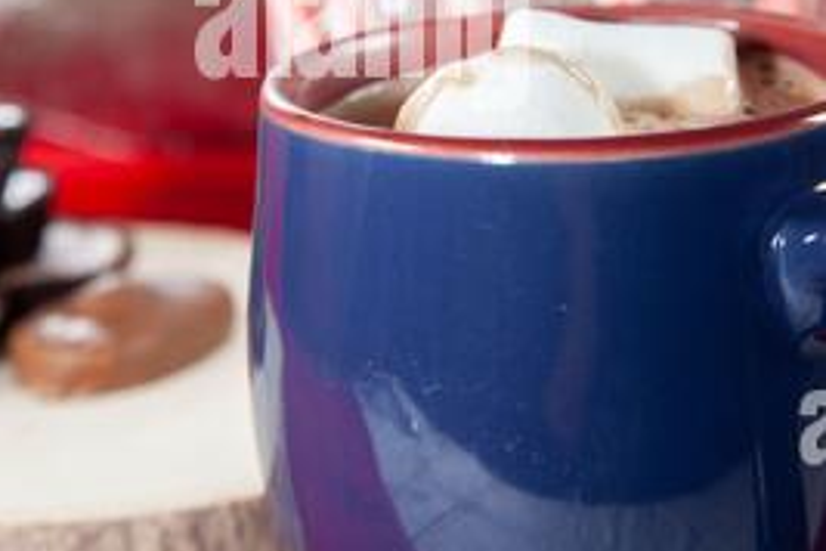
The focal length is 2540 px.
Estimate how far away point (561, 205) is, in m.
0.330
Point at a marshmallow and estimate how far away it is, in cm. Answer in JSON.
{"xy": [641, 60], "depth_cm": 36.5}
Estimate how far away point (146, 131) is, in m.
0.651
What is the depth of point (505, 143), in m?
0.331
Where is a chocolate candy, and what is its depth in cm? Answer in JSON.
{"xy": [119, 335], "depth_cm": 45.5}
